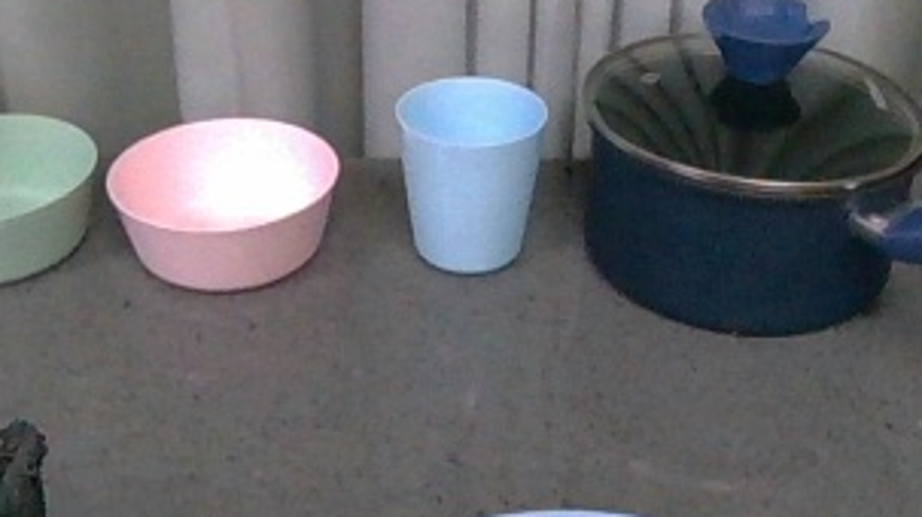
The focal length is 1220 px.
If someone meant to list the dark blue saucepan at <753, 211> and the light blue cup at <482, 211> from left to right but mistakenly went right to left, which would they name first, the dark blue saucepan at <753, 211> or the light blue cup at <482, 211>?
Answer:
the dark blue saucepan
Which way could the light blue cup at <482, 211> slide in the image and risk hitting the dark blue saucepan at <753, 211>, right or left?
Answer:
right
